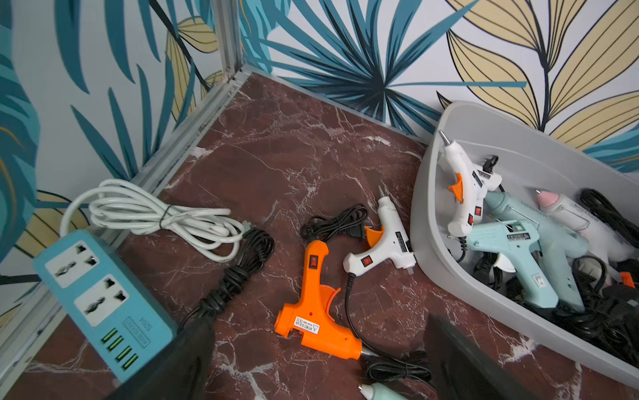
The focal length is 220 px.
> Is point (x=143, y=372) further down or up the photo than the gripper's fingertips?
In the photo, point (x=143, y=372) appears further down.
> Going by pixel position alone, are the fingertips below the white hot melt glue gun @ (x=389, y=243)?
Yep.
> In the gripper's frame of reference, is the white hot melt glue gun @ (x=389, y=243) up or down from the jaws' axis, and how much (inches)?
It's 4.3in down.
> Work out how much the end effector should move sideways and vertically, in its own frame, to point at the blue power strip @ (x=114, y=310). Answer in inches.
Move the gripper 7.9in left and 4.0in down.
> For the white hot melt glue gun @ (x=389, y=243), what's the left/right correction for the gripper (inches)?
Should be 4.0in right.
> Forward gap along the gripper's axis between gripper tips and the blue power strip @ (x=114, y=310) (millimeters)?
Looks like 87mm.
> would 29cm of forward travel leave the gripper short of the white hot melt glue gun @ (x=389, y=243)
Nope
